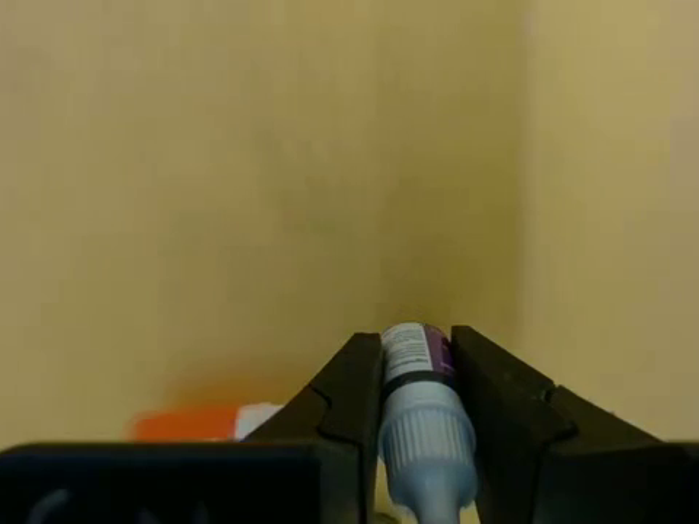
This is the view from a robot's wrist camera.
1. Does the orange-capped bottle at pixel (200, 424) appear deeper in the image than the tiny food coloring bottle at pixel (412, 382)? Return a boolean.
true
